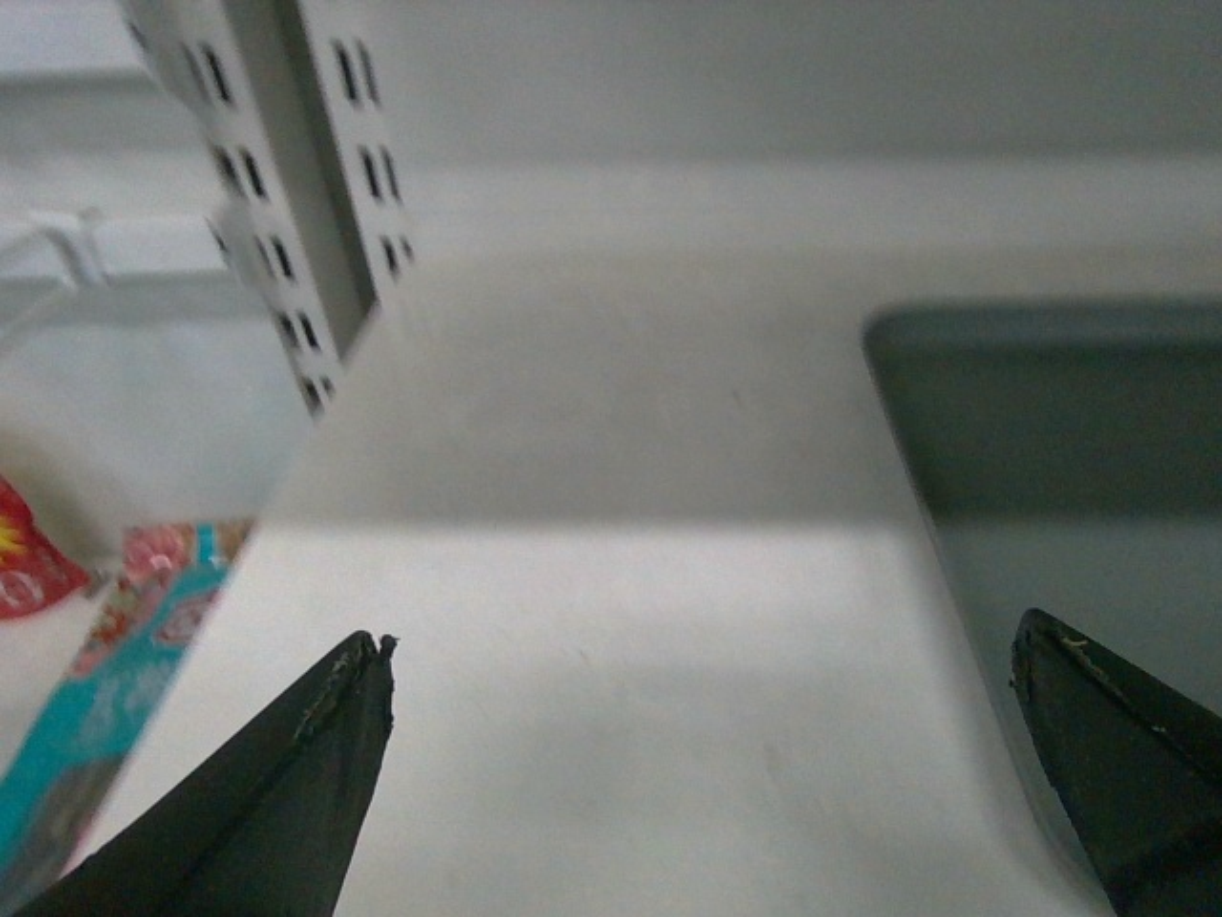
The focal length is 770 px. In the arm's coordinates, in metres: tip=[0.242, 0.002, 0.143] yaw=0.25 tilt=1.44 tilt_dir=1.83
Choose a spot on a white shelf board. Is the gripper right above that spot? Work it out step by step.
White shelf board: at (632, 652)
Where the gripper would land: below the image
Error right in the image: about -0.010 m
Error up in the image: about 0.084 m
Image right, in the arm's axes = (cos(yaw), sin(yaw)) = (cos(0.25), sin(0.25)) = (0.969, 0.247)
Image up, in the arm's axes = (-sin(yaw), cos(yaw)) = (-0.247, 0.969)
Move = error right * image right + error up * image up = -0.010 * (0.969, 0.247) + 0.084 * (-0.247, 0.969) = (-0.030, 0.079) m
Goal = tip + move = (0.242, 0.002) + (-0.030, 0.079) = (0.212, 0.081) m
Distance to move = sqrt((-0.030)^2 + 0.079^2) = 0.085 m
Lined up (within 0.02 m)? 0.085 >= 0.02, so no
